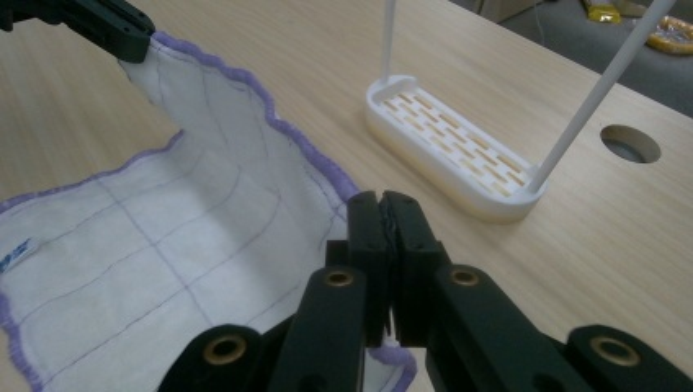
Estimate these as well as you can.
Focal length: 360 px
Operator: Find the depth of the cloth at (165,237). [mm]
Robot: 246
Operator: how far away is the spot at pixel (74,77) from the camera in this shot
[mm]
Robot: 351
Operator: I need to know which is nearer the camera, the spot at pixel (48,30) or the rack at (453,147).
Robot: rack at (453,147)
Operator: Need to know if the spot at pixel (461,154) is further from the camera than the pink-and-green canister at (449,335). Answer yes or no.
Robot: not in the image
